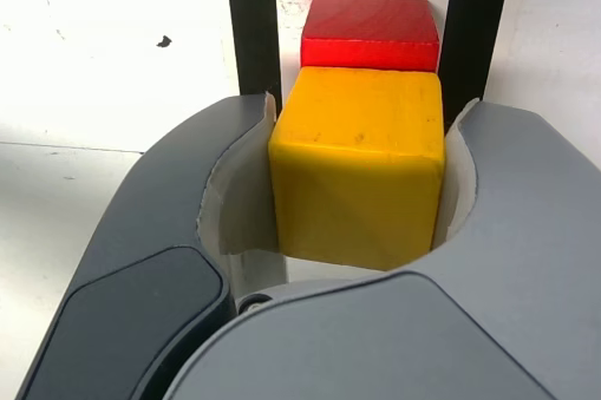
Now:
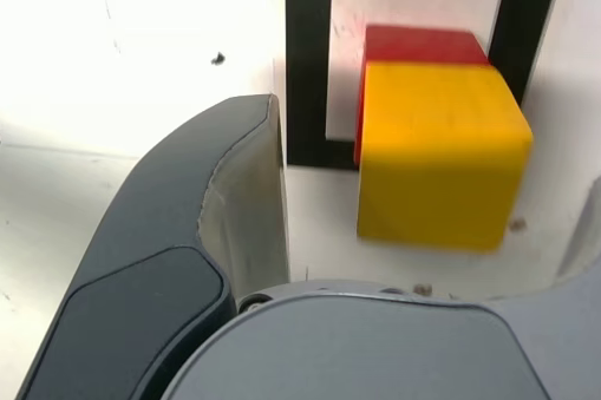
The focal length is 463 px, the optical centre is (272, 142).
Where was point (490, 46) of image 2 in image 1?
[446, 20]
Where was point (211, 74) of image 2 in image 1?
[159, 59]
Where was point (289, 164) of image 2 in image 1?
hidden
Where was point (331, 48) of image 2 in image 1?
[279, 25]
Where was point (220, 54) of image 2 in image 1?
[165, 38]
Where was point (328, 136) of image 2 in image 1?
hidden
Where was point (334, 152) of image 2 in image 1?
hidden
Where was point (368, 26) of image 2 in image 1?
out of view
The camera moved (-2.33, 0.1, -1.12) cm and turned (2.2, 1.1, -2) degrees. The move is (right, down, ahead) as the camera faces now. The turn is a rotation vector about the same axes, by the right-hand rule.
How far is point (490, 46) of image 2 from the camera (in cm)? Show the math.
Same point in image 1: (446, 20)
Lens distortion: small
With the camera's turn undone = (446, 20) rotated by (-2.2, -1.1, 2) degrees = (438, 45)
Parallax in x = 438 - 490 = -52 px
Pixels from centre = 438 - 272 = 166 px
Depth = (focal length * move right - pixels from centre * move ahead) / parallax = (463 * (-2.33) - 166 * (-1.12)) / (-52) = (-1078.79 - (-185.92)) / (-52) = -892.87 / (-52) = 17.2 cm
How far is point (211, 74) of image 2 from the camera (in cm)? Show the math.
Same point in image 1: (159, 59)
Lens distortion: small
With the camera's turn undone = (159, 59) rotated by (-2.2, -1.1, 2) degrees = (153, 73)
Parallax in x = 153 - 211 = -58 px
Pixels from centre = 153 - 272 = -119 px
Depth = (focal length * move right - pixels from centre * move ahead) / parallax = (463 * (-2.33) - (-119) * (-1.12)) / (-58) = (-1078.79 - 133.28) / (-58) = -1212.07 / (-58) = 20.9 cm
